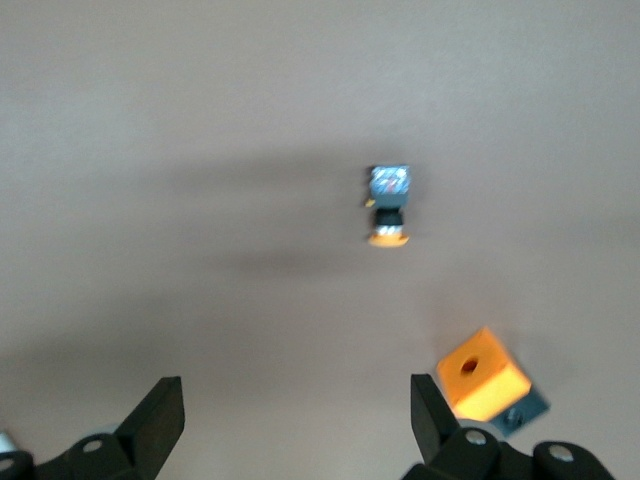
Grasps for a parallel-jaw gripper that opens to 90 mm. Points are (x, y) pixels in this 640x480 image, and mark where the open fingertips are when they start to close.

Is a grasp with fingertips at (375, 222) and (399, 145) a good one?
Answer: Yes

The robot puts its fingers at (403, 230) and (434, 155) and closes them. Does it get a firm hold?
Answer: No

